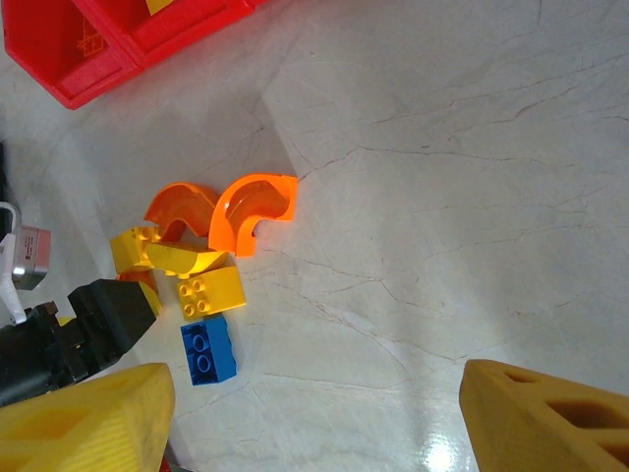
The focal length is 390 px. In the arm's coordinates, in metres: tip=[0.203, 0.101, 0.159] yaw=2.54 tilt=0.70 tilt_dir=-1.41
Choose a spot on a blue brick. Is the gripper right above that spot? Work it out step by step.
Blue brick: at (206, 352)
Spot straight below the gripper: (448, 302)
Error right in the picture ≈ -0.179 m
Error up in the picture ≈ -0.048 m
Picture right, in the arm's axes = (cos(yaw), sin(yaw)) = (cos(2.54), sin(2.54)) = (-0.824, 0.566)
Picture up, in the arm's axes = (-sin(yaw), cos(yaw)) = (-0.566, -0.824)
Move = error right · picture right + error up · picture up = -0.179 · (-0.824, 0.566) + (-0.048) · (-0.566, -0.824) = (0.175, -0.062) m
Goal = tip + move = (0.203, 0.101) + (0.175, -0.062) = (0.378, 0.039) m
Distance to move = √(0.175² + (-0.062)²) = 0.186 m
Lined up (within 0.02 m)? 0.186 ≥ 0.02, so no
